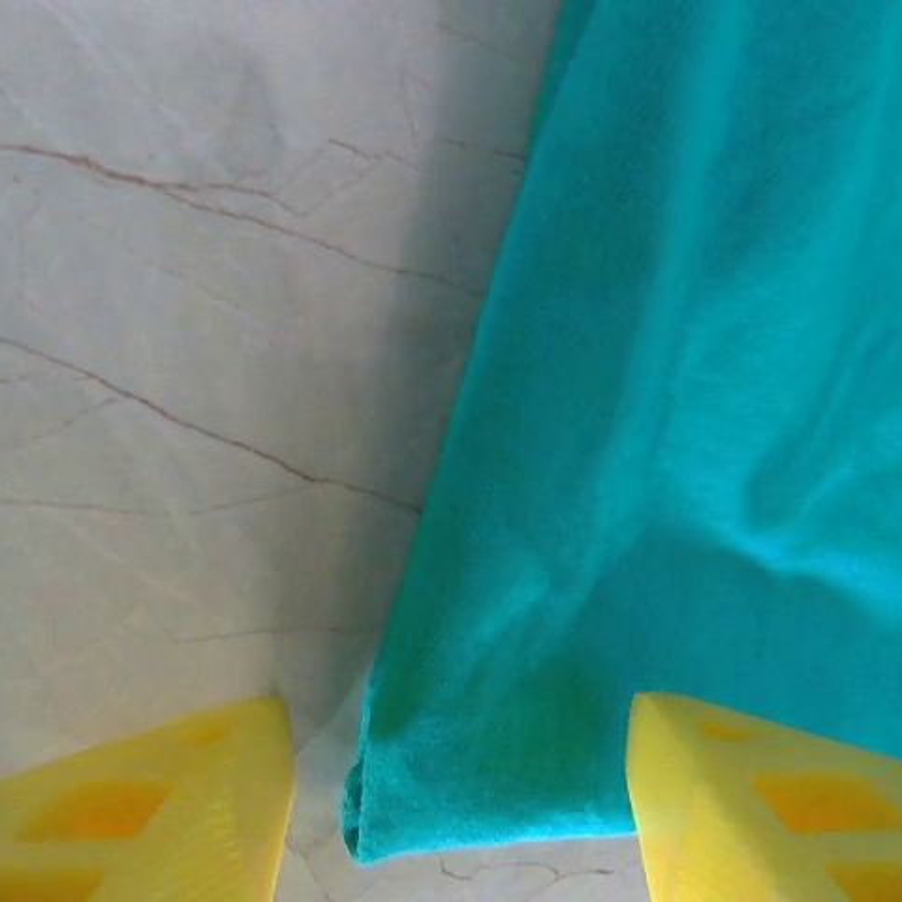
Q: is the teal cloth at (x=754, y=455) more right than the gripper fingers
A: Yes.
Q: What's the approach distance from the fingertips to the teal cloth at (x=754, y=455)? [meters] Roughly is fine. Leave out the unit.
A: 0.02
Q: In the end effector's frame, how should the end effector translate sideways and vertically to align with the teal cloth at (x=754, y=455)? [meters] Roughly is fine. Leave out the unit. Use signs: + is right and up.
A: (0.04, 0.03)
